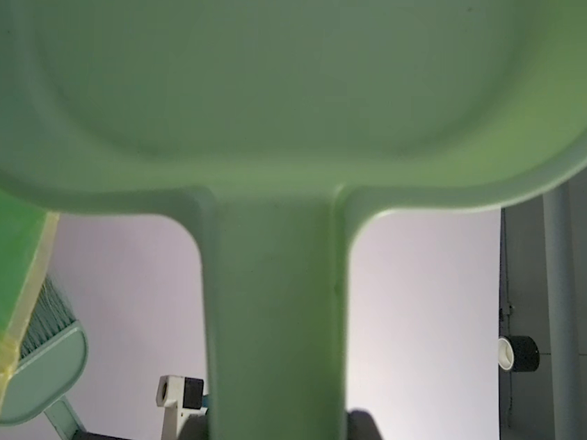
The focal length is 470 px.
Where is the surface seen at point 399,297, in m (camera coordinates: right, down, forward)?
(0.200, 0.133, 0.935)

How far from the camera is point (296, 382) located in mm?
87

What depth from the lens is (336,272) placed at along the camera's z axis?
0.085 m

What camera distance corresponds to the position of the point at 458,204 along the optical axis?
0.082 metres

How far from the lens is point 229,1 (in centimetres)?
10.7

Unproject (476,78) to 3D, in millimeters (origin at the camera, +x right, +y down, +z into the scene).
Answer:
(42, -31, 108)

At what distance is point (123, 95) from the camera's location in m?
0.110

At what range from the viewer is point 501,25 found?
0.106m

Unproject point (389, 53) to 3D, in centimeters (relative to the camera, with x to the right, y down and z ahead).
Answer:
(2.2, -3.7, 10.8)

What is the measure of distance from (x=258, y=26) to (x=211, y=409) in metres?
0.078

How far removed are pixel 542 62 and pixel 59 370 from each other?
520 millimetres

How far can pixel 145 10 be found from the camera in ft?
0.352

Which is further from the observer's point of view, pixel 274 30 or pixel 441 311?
pixel 441 311

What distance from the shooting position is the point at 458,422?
0.955 m

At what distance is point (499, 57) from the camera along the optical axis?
0.107 meters

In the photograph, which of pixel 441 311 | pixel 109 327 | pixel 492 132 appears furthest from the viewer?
pixel 441 311

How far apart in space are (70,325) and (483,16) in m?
0.514

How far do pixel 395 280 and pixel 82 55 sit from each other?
2.861ft

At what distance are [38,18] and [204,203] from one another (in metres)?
0.068

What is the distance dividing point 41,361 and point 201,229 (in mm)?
488

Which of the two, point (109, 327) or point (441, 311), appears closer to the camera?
point (109, 327)

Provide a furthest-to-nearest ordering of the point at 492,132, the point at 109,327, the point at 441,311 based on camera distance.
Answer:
the point at 441,311
the point at 109,327
the point at 492,132
